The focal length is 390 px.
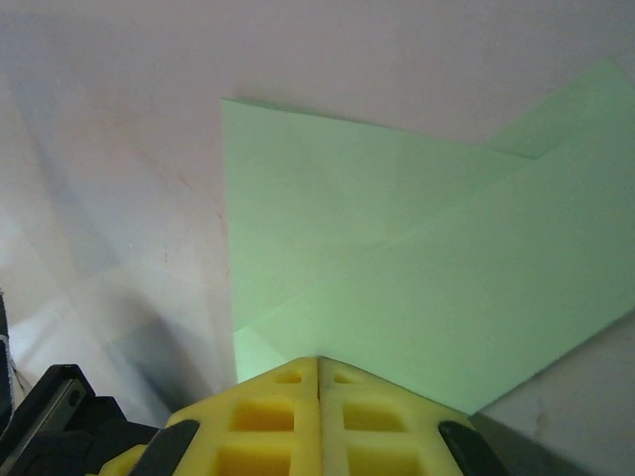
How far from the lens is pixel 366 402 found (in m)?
0.071

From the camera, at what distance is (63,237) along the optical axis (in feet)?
0.648

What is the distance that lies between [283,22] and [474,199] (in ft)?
0.151

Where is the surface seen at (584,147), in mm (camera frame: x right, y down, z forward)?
(33, -11, 48)

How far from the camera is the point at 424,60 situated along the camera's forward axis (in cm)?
5.7

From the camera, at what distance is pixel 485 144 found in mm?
55

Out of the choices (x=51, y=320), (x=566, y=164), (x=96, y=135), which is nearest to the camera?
(x=566, y=164)

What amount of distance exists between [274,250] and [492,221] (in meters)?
0.050

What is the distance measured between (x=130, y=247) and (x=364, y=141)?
114 millimetres

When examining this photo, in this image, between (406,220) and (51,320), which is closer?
(406,220)

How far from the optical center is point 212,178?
0.325ft

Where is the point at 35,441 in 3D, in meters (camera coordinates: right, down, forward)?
(-0.095, 0.068, 0.130)

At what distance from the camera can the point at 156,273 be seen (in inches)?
5.49

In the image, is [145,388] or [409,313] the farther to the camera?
[145,388]

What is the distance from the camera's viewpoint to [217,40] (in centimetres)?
8.2

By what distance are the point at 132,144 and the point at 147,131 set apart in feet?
0.038

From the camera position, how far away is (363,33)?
6.1 cm

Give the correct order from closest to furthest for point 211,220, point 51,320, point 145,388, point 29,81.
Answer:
point 211,220, point 29,81, point 145,388, point 51,320

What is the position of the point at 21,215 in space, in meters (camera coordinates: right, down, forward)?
(-0.184, -0.014, 0.240)

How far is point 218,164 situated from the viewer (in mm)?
96

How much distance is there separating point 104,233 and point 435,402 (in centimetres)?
14.4

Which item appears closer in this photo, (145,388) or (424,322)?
(424,322)

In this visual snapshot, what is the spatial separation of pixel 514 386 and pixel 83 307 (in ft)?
0.736
